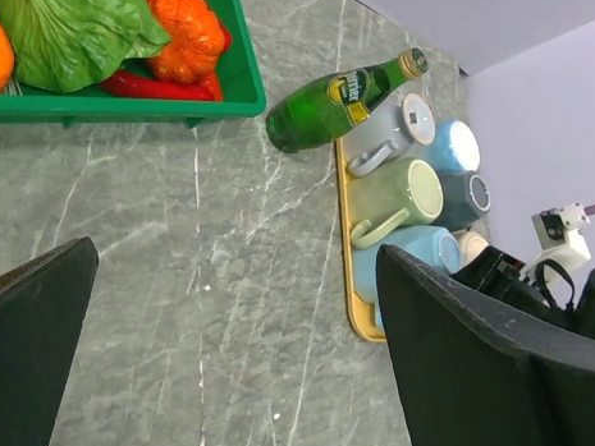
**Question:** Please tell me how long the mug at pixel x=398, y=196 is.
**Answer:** 4.5 inches

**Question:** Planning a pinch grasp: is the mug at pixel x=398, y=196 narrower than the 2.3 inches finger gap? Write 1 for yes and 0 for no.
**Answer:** 0

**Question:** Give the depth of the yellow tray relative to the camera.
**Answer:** 23.3 inches

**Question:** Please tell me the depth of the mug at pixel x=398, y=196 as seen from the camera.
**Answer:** 22.4 inches

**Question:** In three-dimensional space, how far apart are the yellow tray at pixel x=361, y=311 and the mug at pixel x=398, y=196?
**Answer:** 5.6 inches

